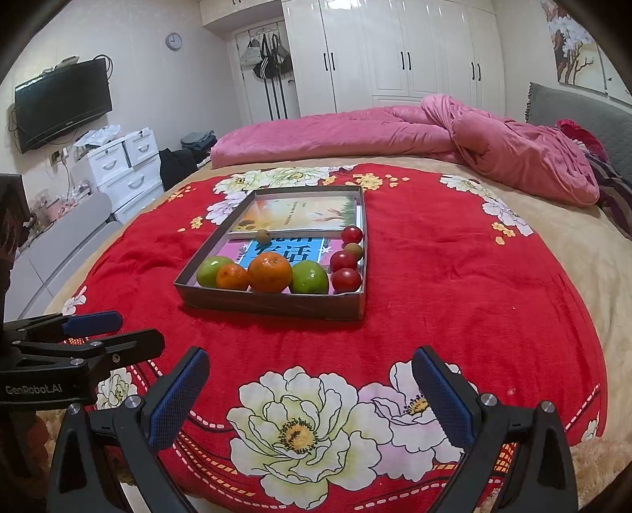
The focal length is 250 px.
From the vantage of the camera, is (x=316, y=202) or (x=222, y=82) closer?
(x=316, y=202)

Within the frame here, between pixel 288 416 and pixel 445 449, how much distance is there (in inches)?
5.14

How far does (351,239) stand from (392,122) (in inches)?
27.18

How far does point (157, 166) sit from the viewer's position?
1381 mm

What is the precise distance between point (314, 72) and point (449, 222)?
263.6 centimetres

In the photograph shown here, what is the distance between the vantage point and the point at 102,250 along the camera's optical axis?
1.560ft

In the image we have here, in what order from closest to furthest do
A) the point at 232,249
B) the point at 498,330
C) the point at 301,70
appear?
the point at 498,330 → the point at 232,249 → the point at 301,70

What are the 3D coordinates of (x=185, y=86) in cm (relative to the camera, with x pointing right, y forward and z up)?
(-135.3, 186.9, 184.0)

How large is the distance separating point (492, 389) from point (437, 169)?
636 mm

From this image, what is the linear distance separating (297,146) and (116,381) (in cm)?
82.0

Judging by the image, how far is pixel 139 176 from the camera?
1.238m

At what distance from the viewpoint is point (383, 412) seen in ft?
0.514

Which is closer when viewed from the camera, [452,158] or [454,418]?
[454,418]

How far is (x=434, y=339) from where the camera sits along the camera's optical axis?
7.94 inches

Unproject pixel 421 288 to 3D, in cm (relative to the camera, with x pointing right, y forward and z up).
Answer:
(12.0, 26.0, -3.5)

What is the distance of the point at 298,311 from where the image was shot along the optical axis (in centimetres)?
24.8

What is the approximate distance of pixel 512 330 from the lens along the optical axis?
0.606ft

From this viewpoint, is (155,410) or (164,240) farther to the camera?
(164,240)

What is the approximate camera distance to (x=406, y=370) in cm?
17.9

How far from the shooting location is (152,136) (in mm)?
1267

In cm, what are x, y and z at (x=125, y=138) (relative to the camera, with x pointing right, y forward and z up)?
(-117.9, 106.2, 77.5)

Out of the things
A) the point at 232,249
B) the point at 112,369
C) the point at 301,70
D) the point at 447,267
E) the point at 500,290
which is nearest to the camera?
the point at 112,369

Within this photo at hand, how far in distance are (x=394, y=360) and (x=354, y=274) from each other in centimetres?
10.2
